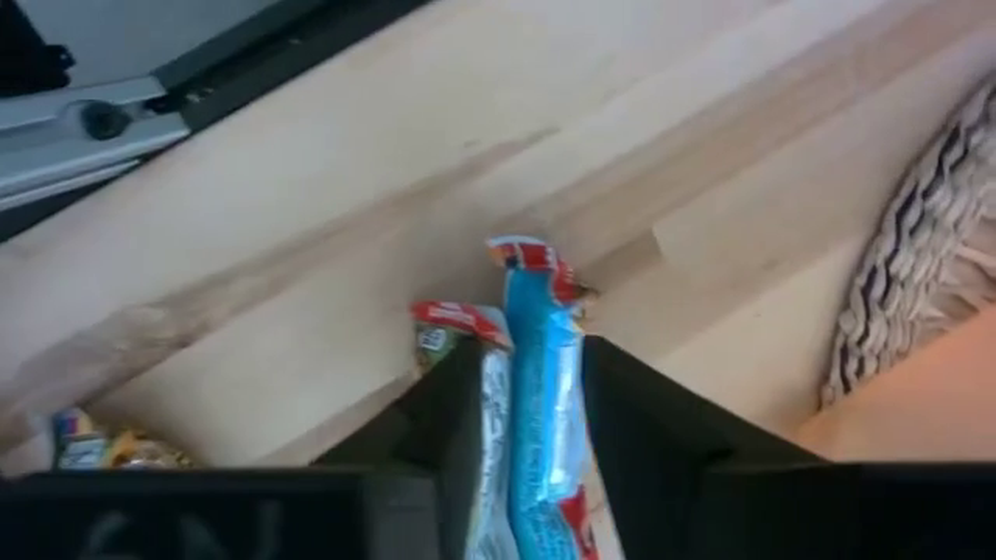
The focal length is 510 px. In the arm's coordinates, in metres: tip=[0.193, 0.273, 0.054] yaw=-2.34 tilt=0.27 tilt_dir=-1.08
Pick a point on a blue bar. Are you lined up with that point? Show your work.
Blue bar: pixel (540, 366)
Going straight down, the gripper lands at: (520, 327)
Error right in the picture ≈ 0.005 m
Error up in the picture ≈ -0.011 m
Picture right, in the arm's axes = (cos(yaw), sin(yaw)) = (cos(-2.34), sin(-2.34)) = (-0.696, -0.718)
Picture up, in the arm's axes = (-sin(yaw), cos(yaw)) = (0.718, -0.696)
Move = error right × picture right + error up × picture up = 0.005 × (-0.696, -0.718) + (-0.011) × (0.718, -0.696) = (-0.011, 0.004) m
New position = tip + move = (0.193, 0.273) + (-0.011, 0.004) = (0.182, 0.277) m
Distance to move = √((-0.011)² + 0.004²) = 0.012 m
Lined up (within 0.02 m)? 0.012 < 0.02, so yes
